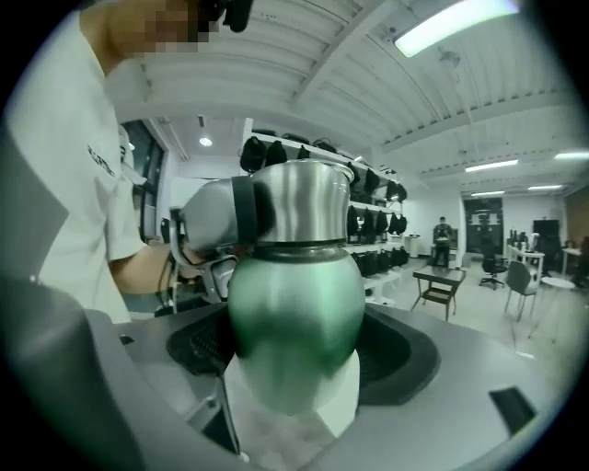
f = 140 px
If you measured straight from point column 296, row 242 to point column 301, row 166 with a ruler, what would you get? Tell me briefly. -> Roughly 3.4 cm.
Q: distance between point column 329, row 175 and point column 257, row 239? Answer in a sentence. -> I'd say 4.7 cm.
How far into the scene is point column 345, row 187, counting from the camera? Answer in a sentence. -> I'd say 6.9 cm.
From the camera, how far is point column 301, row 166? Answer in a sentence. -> That's 5.9 cm.
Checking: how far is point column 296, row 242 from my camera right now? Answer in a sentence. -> It's 6.1 cm away.
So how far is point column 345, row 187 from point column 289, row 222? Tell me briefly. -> 3.6 cm or so.
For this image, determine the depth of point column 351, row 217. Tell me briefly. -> Somewhere near 116.9 cm.
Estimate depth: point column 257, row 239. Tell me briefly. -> Somewhere near 6.8 cm.
